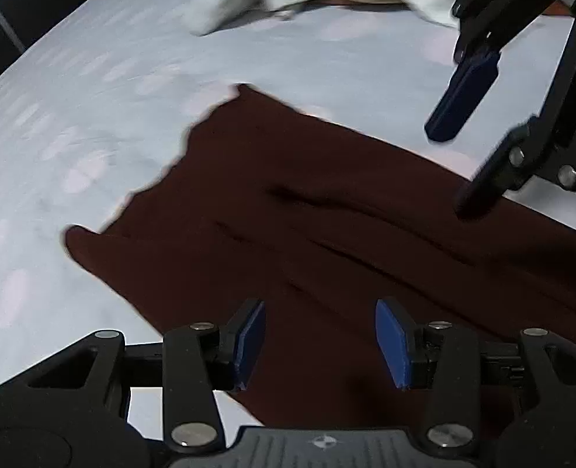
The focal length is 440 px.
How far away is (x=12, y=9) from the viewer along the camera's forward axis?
69.17 inches

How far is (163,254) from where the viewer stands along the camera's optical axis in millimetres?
332

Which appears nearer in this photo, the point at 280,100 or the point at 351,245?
the point at 351,245

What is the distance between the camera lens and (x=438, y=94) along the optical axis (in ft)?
1.134

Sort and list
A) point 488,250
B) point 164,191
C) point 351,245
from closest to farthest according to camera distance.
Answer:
point 488,250, point 351,245, point 164,191

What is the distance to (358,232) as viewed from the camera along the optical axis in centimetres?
28.8

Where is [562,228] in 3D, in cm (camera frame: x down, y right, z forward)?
(-0.1, 16.2, 22.3)

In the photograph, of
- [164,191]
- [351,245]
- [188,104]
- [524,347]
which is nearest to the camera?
[524,347]

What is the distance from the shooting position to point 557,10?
342 millimetres

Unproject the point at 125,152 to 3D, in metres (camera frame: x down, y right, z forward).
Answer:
(-0.093, -0.192, 0.483)

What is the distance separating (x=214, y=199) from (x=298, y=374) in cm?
17.5

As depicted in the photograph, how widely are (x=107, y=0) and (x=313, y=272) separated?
1.241 m

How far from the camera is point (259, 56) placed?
1.636 feet

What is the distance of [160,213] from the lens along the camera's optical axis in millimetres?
377

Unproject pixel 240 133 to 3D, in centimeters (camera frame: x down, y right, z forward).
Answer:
(-9.3, -4.5, 39.9)

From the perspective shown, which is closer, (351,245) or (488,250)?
(488,250)

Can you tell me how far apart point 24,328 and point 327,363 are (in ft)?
1.047

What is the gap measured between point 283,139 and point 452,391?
31.8 centimetres

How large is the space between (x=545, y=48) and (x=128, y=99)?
0.530 m

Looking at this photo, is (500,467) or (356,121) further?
(356,121)

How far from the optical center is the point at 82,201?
1.502 ft

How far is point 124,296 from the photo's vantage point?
1.025 ft

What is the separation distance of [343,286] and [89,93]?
60.4 cm
